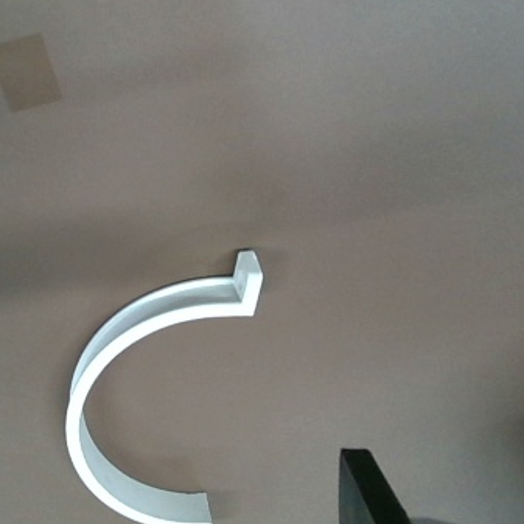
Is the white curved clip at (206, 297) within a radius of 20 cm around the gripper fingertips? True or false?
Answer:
True
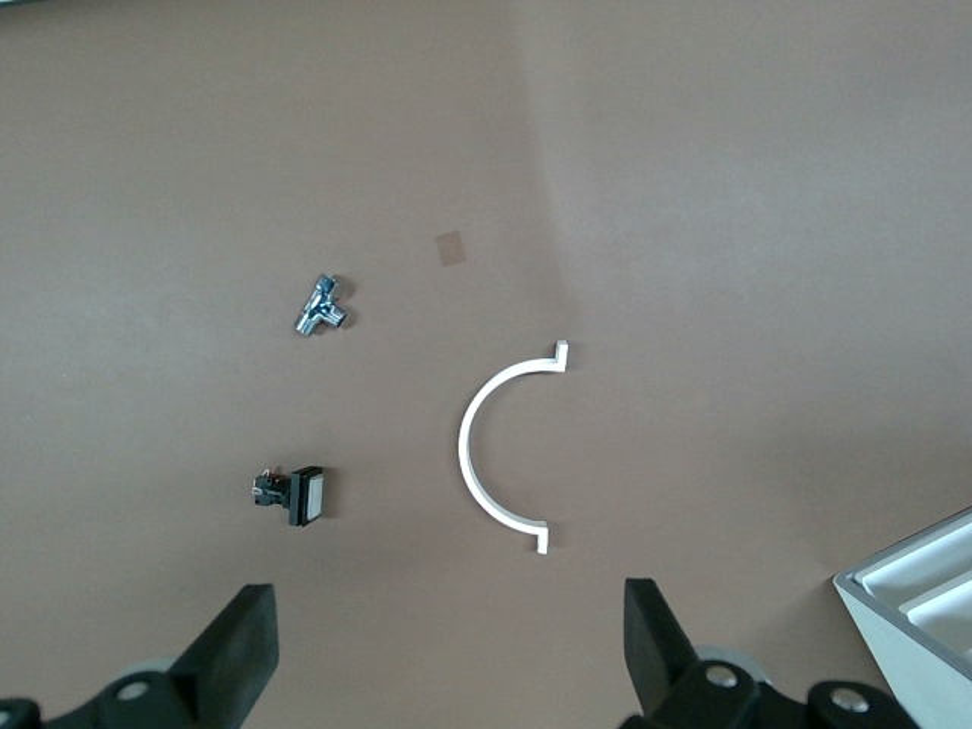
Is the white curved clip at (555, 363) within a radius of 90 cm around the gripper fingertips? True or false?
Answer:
True
